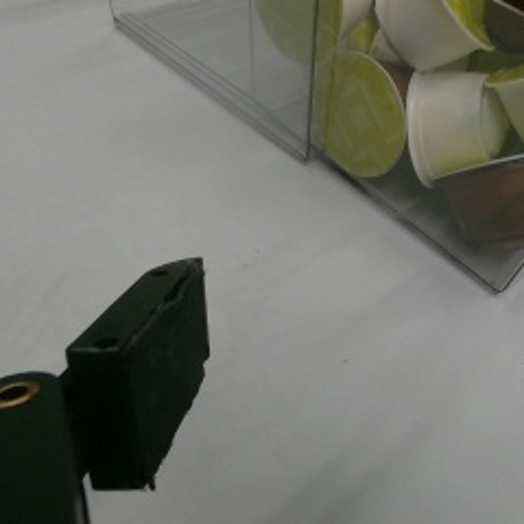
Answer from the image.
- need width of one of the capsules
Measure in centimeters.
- 5.2 centimeters.
